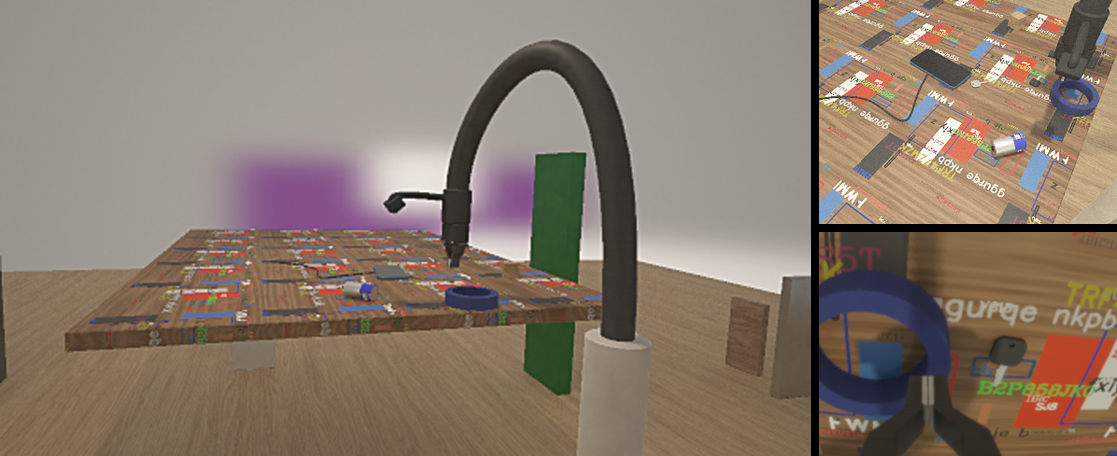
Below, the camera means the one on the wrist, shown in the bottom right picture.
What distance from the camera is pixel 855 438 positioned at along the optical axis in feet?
0.958

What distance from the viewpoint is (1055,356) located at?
0.247m

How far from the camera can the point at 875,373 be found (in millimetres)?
243

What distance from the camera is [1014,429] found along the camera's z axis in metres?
0.299

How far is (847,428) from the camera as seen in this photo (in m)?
0.282

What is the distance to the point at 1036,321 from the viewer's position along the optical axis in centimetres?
22.6
